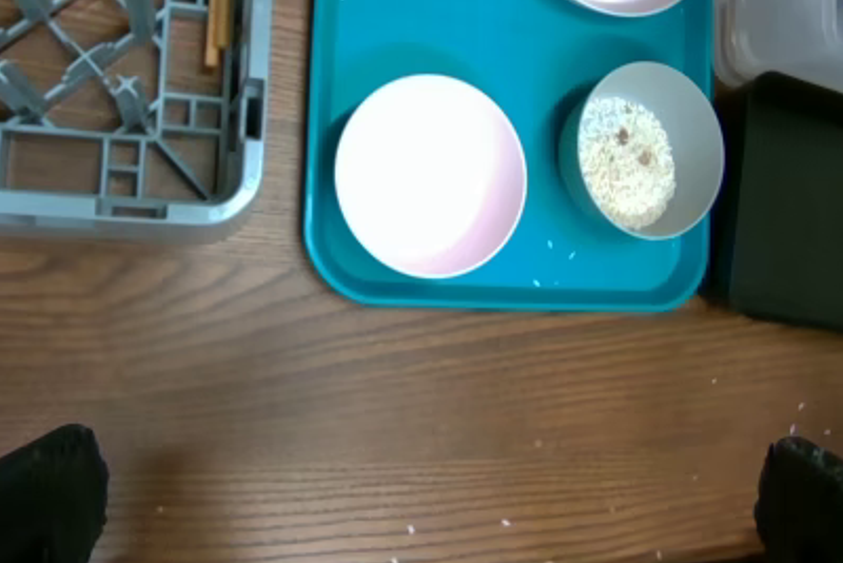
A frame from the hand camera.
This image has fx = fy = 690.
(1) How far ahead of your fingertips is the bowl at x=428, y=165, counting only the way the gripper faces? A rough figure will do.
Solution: 33 centimeters.
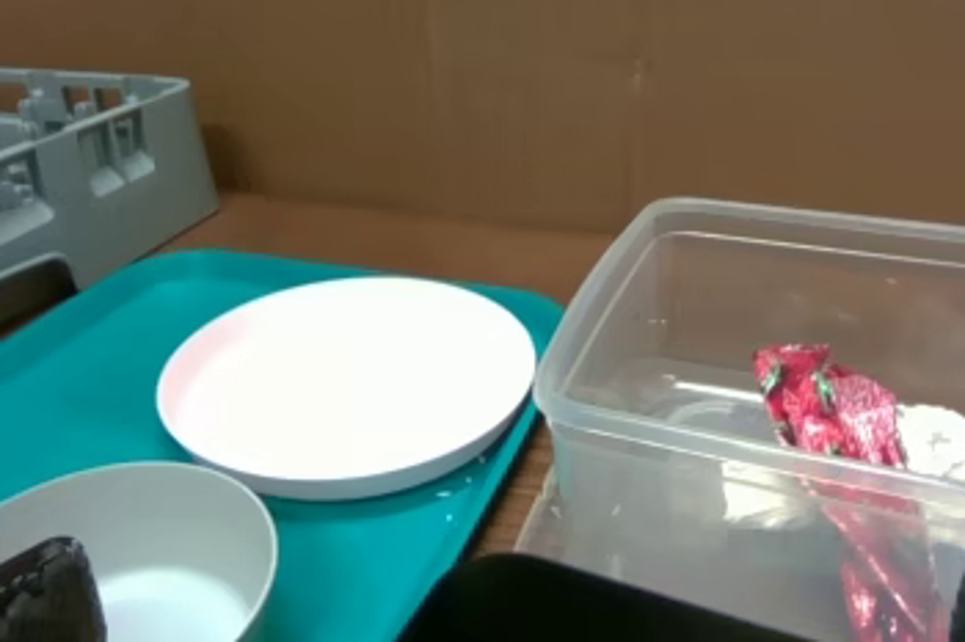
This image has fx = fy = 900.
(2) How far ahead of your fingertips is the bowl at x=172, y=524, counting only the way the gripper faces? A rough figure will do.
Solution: 19 centimeters.
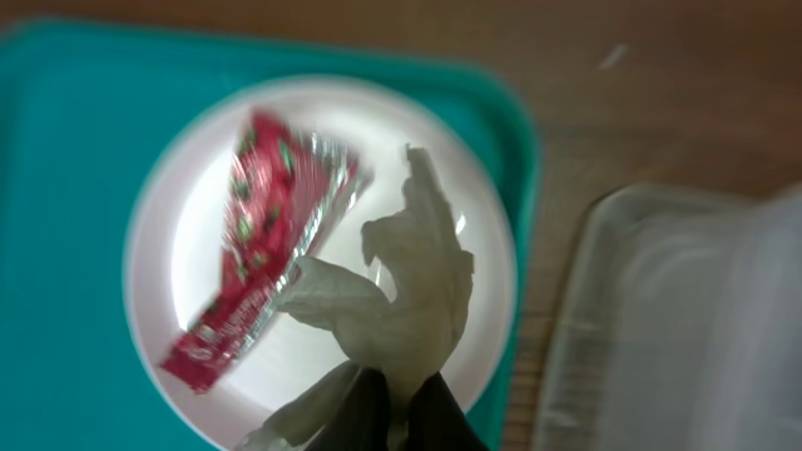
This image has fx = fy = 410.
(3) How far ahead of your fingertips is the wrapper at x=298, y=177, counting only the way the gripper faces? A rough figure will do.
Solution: 11 centimeters.
